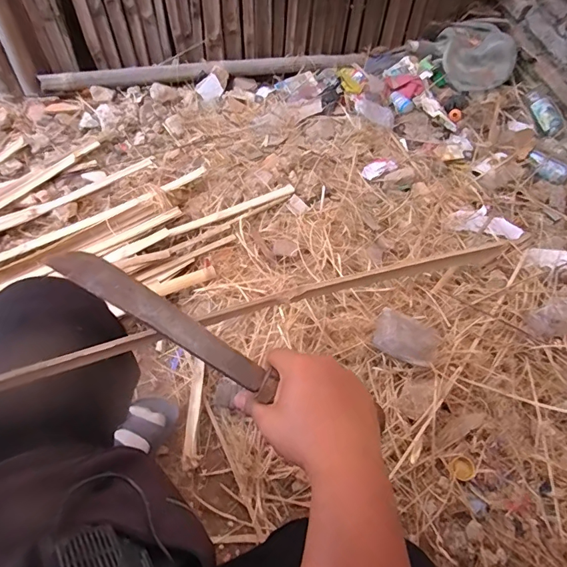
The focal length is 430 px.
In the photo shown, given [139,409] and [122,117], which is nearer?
[139,409]

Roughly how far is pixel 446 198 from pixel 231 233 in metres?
0.551

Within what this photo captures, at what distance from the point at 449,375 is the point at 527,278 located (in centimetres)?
32.4

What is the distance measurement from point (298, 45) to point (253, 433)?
113.2 centimetres

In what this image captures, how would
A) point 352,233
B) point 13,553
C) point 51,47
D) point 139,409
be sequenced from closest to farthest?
point 13,553, point 139,409, point 352,233, point 51,47

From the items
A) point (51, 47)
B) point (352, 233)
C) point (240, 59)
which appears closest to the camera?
point (352, 233)

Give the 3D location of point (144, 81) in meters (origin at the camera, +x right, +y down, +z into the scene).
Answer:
(-0.386, -0.563, 1.202)

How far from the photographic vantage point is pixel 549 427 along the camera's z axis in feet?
2.571

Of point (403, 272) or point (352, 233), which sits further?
point (352, 233)

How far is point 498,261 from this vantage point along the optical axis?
3.237ft

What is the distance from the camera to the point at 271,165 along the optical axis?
1130mm

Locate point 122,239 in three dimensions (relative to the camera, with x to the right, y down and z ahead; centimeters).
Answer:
(-36.4, -10.0, 97.7)

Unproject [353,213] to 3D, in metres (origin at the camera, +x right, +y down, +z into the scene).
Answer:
(0.171, -0.171, 1.049)

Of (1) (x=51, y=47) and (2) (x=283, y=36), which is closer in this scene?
(1) (x=51, y=47)

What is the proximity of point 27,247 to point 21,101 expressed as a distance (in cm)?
44.9

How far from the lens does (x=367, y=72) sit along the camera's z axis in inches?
53.03

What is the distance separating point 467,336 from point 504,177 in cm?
50.9

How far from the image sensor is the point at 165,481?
419 millimetres

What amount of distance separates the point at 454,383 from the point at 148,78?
43.47 inches

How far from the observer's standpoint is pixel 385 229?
3.373 ft

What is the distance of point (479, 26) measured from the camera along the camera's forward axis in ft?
4.471

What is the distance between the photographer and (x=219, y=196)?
106.4 centimetres

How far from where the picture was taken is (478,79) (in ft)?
4.310
